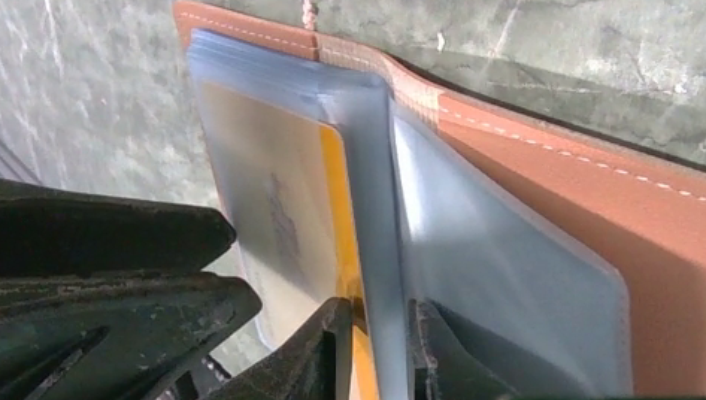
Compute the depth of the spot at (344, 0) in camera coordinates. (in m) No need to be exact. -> ~0.13 meters
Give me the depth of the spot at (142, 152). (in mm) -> ~270 millimeters
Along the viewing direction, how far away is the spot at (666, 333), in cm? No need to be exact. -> ~9 centimeters
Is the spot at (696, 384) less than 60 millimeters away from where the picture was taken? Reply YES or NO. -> NO
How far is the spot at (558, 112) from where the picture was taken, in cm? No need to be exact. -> ~10 centimeters
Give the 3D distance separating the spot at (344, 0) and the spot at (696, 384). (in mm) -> ~96 millimeters
